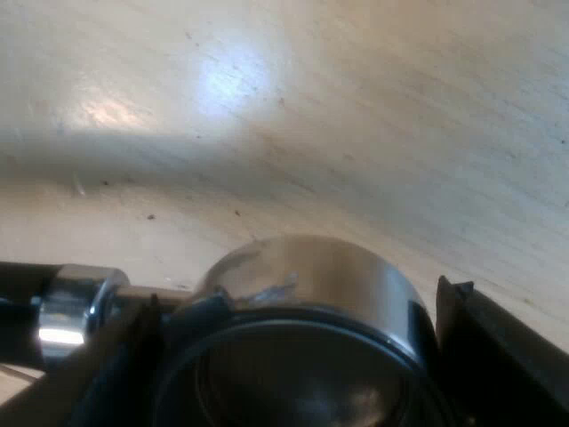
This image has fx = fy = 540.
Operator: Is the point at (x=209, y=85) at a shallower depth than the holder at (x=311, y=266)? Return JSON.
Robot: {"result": false}
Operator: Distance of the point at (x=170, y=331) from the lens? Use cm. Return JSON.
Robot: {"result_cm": 10.4}
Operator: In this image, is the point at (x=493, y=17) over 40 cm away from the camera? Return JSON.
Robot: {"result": false}
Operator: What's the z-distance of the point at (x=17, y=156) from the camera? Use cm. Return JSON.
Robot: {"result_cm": 21.6}
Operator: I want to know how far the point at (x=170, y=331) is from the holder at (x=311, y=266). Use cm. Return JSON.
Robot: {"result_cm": 3.2}
